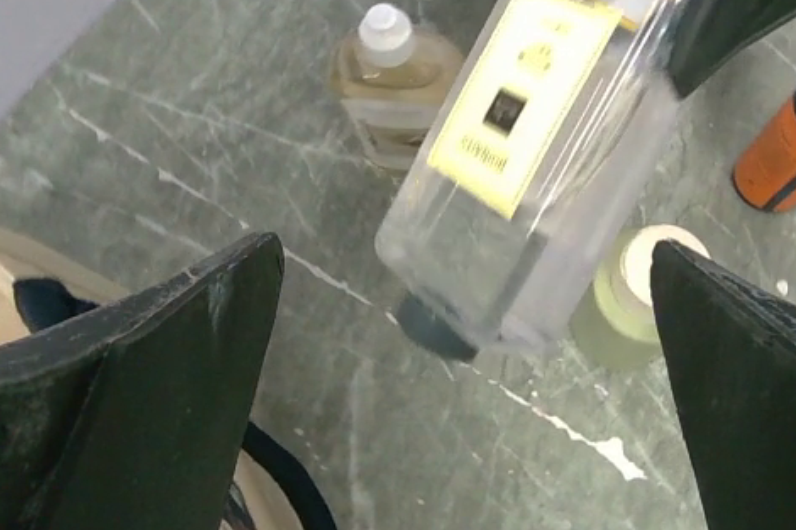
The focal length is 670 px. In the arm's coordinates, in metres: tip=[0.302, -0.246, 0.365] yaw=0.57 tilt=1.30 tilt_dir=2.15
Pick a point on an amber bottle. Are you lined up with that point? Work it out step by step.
Amber bottle: at (388, 71)
Where the gripper would land if it went straight down: (480, 331)
Gap right in the image ≈ -0.056 m
Gap up in the image ≈ 0.172 m
Image right, in the arm's axes = (cos(yaw), sin(yaw)) = (cos(0.57), sin(0.57)) = (0.842, 0.540)
Image up, in the arm's axes = (-sin(yaw), cos(yaw)) = (-0.540, 0.842)
Move = gap right · image right + gap up · image up = -0.056 · (0.842, 0.540) + 0.172 · (-0.540, 0.842) = (-0.140, 0.115) m
New position = tip + move = (0.302, -0.246) + (-0.140, 0.115) = (0.162, -0.131) m
Distance to move = √((-0.140)² + 0.115²) = 0.181 m
Lined up (within 0.02 m)? 0.181 ≥ 0.02, so no
